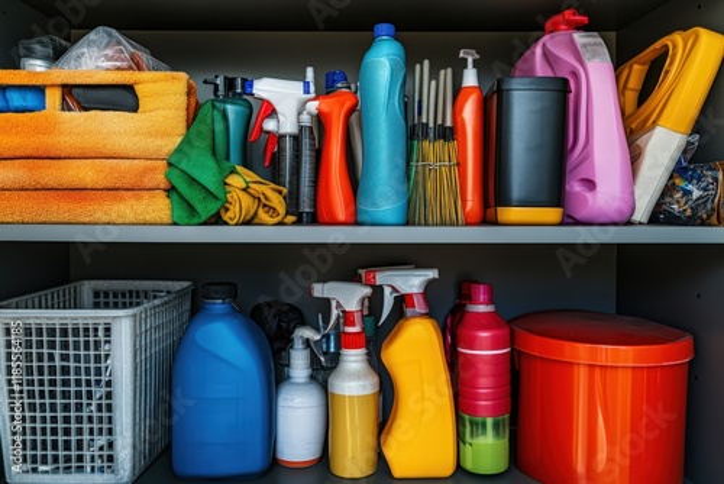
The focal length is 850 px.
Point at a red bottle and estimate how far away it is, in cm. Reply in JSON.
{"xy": [482, 386], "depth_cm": 114.1}
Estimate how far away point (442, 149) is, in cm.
114.2
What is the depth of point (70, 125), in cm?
105.4
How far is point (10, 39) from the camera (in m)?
1.18
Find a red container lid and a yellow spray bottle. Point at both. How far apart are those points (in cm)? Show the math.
Red container lid: pixel (600, 339), depth ~ 110.2 cm
Yellow spray bottle: pixel (416, 381), depth ~ 113.4 cm
Difference in the image plane ~ 24.3 cm
Depth difference = 113.4 - 110.2 = 3.2 cm
Total distance = sqrt(difference in the image plane**2 + depth difference**2) = sqrt(24.3**2 + 3.2**2) = 24.5 cm
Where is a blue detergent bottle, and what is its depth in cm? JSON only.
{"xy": [382, 132], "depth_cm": 109.3}
